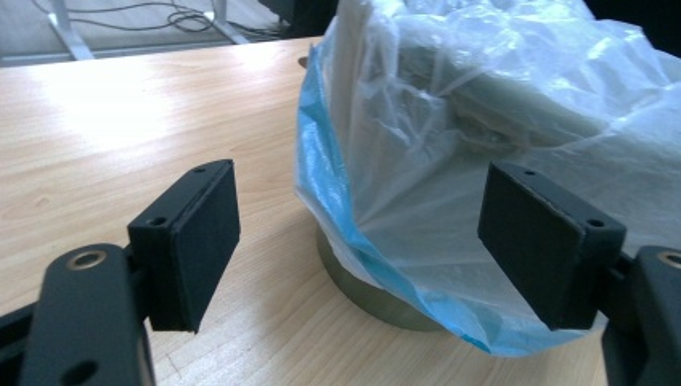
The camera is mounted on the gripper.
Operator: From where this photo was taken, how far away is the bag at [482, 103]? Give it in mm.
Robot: 126
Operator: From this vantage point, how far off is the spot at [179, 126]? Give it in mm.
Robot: 360
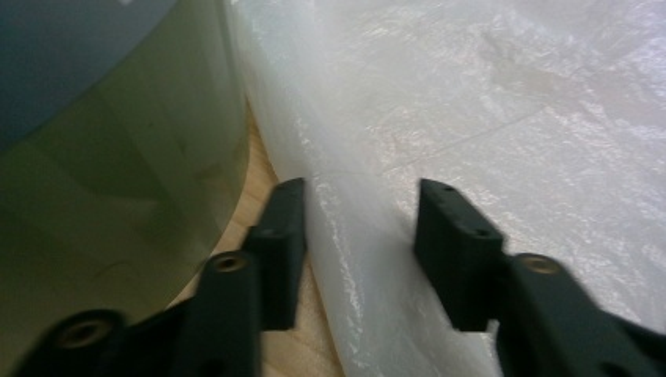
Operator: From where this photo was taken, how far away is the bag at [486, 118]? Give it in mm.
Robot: 140
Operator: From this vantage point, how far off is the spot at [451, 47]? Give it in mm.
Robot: 160
